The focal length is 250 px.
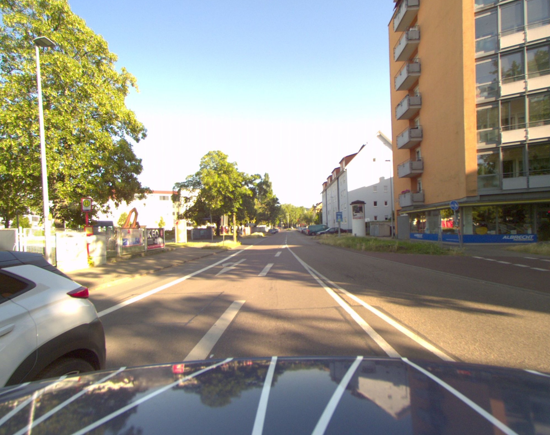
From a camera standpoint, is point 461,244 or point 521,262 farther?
point 461,244

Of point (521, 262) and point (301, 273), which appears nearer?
point (301, 273)

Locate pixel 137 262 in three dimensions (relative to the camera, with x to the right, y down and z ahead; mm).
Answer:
(-7554, 2455, 13647)

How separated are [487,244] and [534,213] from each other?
3.02 meters

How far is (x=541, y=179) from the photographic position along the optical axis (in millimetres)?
14330

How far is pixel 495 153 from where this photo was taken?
603 inches

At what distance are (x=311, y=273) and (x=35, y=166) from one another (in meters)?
13.8

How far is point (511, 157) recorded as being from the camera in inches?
631

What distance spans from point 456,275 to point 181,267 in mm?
11510

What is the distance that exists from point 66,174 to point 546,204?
85.7ft

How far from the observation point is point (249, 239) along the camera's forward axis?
37.5m

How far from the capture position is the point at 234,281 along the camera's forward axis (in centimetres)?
827

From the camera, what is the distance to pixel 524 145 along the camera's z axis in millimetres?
14794

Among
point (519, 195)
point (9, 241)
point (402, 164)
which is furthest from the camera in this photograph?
point (402, 164)

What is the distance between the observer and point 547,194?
14.4 m

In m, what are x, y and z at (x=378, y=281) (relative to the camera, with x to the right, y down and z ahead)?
(3.22, 1.99, 7.75)

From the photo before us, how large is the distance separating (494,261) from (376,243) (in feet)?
23.1

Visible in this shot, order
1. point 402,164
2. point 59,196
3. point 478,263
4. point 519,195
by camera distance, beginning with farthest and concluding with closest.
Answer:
point 402,164, point 519,195, point 59,196, point 478,263

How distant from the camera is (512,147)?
14987 mm

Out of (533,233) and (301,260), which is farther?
(533,233)

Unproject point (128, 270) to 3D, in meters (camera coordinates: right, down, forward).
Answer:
(-6.56, 2.39, 11.17)

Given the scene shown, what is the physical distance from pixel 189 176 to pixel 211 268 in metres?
34.7

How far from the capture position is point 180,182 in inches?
1653
